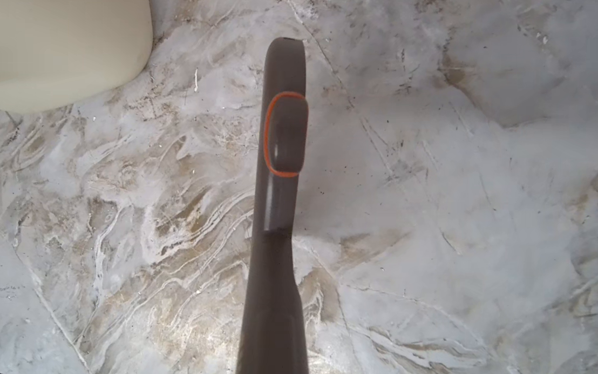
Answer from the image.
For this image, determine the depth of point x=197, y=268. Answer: Somewhere near 12.7 in.
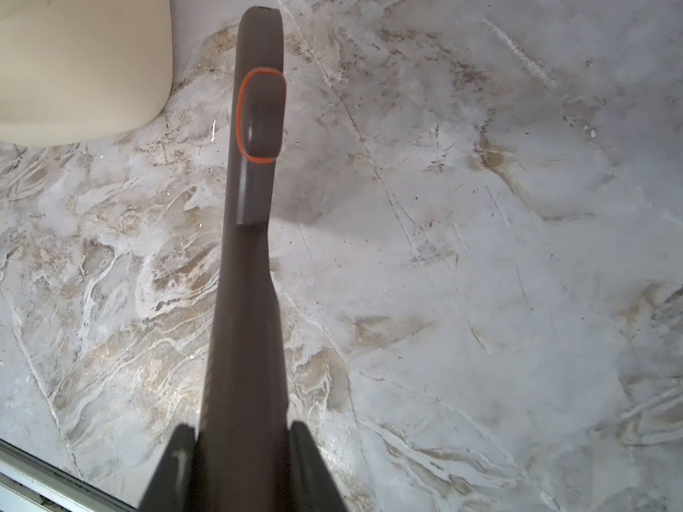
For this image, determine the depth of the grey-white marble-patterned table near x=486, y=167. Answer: Somewhere near 12.8 in.
